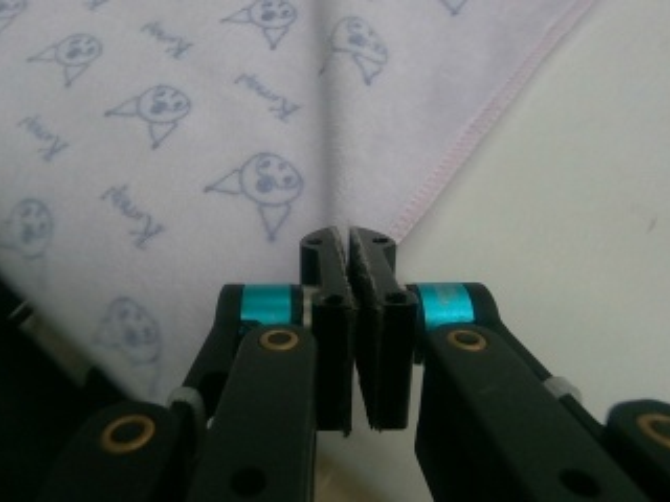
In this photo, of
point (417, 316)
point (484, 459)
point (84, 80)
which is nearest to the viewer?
point (484, 459)

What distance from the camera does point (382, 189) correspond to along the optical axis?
0.125m

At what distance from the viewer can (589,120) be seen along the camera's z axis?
0.494 feet

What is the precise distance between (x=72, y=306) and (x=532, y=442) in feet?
0.378

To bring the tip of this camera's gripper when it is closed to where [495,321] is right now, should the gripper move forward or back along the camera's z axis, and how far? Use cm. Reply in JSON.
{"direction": "back", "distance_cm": 3.3}

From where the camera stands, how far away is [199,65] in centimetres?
16.9

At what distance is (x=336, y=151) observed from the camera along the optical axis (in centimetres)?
13.5

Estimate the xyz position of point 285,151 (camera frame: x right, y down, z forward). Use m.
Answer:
(-0.015, -0.030, 0.139)

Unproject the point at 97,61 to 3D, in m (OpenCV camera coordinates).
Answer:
(-0.097, -0.078, 0.178)

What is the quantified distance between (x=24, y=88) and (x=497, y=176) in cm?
17.8

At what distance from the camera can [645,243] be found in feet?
0.427

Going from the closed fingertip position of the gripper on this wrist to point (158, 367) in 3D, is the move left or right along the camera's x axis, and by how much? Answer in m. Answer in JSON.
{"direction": "left", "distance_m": 0.042}

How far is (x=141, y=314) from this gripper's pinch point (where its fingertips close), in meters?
0.050

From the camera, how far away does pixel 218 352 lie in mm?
72

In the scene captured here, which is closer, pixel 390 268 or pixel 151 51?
pixel 390 268

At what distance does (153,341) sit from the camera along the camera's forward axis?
0.110m

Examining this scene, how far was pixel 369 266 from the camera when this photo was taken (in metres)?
0.087

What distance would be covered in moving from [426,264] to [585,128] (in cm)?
8.2

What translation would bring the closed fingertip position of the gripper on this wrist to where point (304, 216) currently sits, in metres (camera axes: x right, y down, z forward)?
(-0.008, -0.016, 0.011)

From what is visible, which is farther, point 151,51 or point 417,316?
point 151,51

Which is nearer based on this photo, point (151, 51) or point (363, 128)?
point (363, 128)

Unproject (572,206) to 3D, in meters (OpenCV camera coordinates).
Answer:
(0.068, -0.013, 0.136)

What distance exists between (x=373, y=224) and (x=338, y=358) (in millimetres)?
46

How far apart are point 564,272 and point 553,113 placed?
0.185 feet

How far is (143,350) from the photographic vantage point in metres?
0.109

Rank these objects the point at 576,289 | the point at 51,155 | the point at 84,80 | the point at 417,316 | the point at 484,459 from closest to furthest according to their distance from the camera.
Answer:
the point at 484,459
the point at 417,316
the point at 576,289
the point at 51,155
the point at 84,80

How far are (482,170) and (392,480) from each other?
3.60 inches
